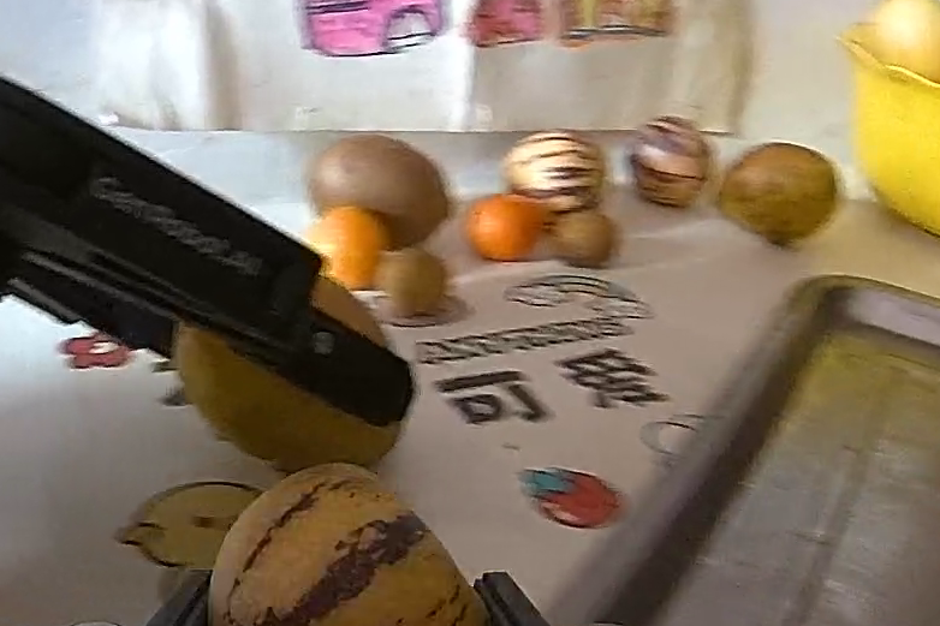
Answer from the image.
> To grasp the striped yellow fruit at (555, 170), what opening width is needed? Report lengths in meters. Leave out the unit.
0.049
